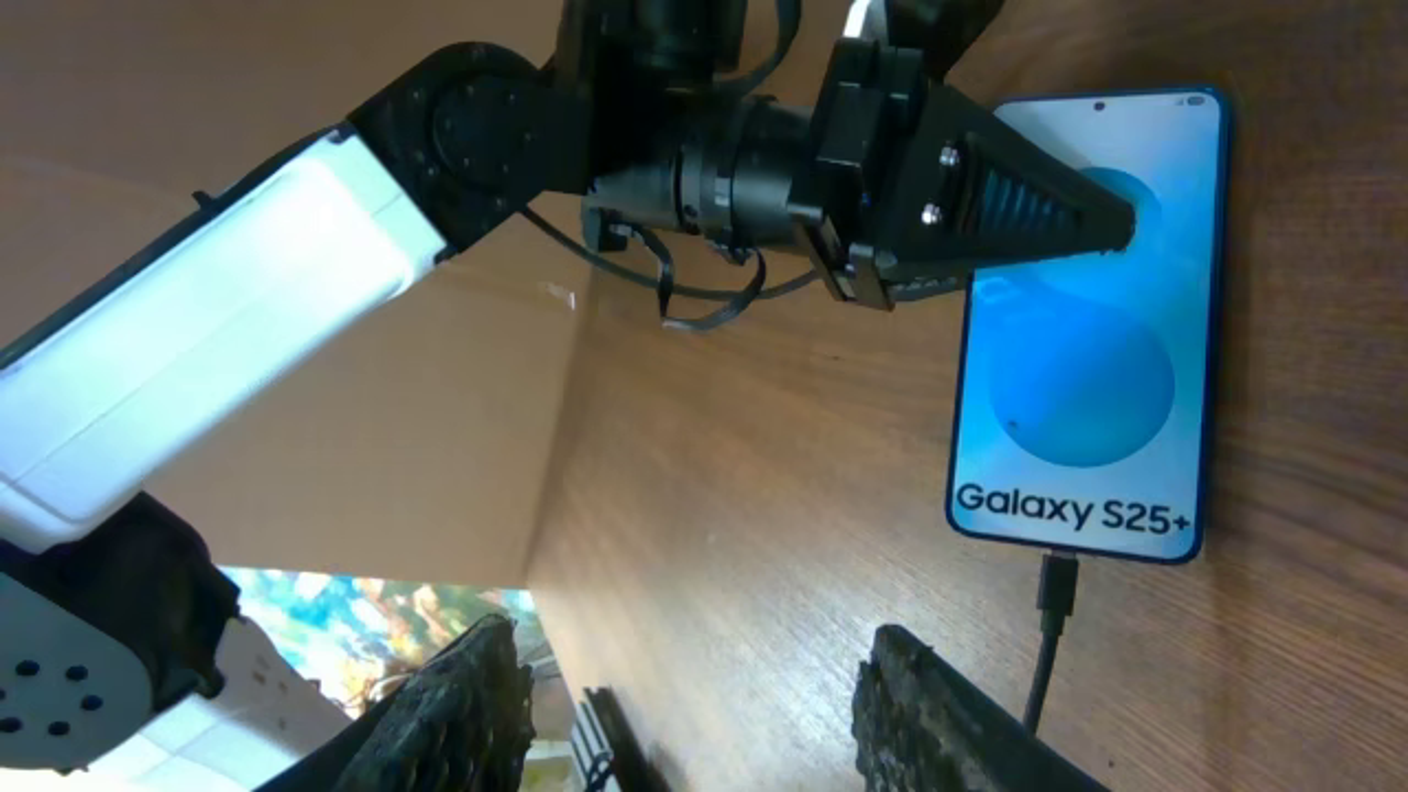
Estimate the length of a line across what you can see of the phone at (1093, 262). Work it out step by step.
Actual size ≈ 16.6 cm
Edges: (1072, 548), (1106, 94)
Apparent size = sqrt((1106 - 1072)^2 + (548 - 94)^2) = 455 px
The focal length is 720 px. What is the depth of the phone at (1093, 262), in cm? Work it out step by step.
Depth = focal length * actual size / apparent size = 720 * 16.6 / 455 = 26.3 cm
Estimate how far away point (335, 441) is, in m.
0.832
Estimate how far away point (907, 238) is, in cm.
23.7
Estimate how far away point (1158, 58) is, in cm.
26.6
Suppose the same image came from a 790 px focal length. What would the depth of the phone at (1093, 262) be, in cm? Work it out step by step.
Depth = focal length * actual size / apparent size = 790 * 16.6 / 455 = 28.8 cm
